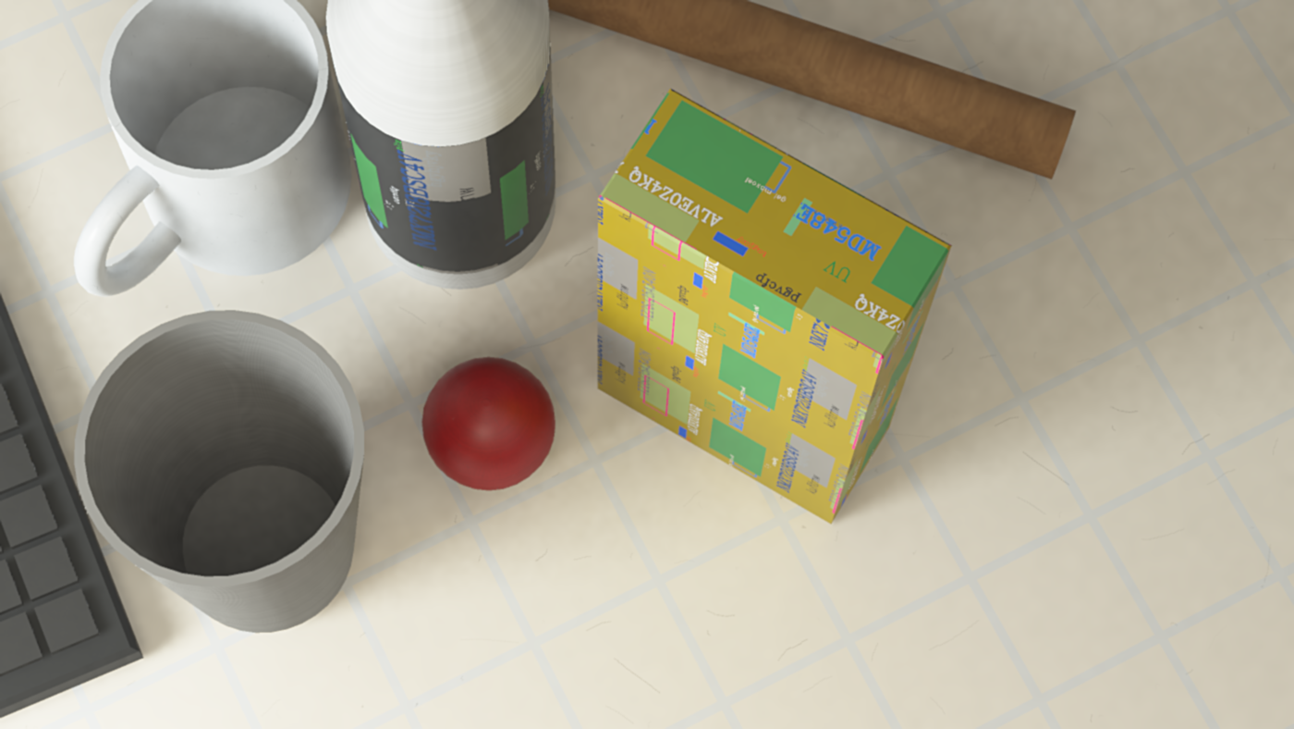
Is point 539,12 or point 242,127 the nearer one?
point 539,12

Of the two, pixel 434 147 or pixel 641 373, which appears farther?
pixel 641 373

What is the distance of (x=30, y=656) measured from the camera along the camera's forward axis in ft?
2.85

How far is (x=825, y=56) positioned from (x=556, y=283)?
121mm

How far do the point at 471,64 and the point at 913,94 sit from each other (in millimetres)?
205

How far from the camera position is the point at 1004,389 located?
920 mm

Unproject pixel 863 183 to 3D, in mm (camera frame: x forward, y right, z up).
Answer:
(943, 75, 63)

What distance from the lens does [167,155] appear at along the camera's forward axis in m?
0.94

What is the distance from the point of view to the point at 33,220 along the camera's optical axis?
0.93 m

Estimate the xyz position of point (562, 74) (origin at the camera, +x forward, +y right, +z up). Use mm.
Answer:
(954, -30, 102)

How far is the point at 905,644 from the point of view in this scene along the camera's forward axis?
35.07 inches

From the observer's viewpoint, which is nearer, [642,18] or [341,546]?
[341,546]

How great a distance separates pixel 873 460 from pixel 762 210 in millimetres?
180

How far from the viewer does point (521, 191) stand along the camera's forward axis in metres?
0.87

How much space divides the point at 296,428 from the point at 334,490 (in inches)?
1.20

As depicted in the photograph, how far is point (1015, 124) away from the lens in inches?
36.37

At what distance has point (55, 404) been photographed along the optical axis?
2.992ft
